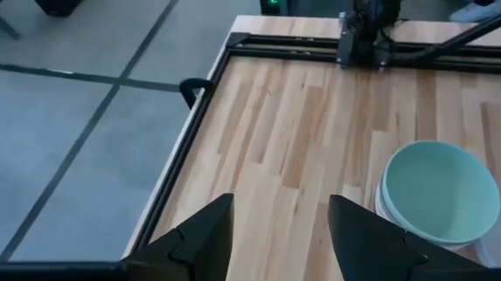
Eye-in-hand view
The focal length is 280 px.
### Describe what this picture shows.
A black two-fingered gripper is held over a striped wooden tabletop with a mint green bowl on the right, black rails along the table's edges, and a grey tiled floor to the left.

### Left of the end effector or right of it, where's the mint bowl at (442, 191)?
right

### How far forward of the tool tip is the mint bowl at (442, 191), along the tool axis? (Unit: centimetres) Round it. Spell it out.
thirty centimetres

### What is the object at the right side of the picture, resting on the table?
A mint green bowl

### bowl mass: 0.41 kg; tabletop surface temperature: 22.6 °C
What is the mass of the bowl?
0.41 kg

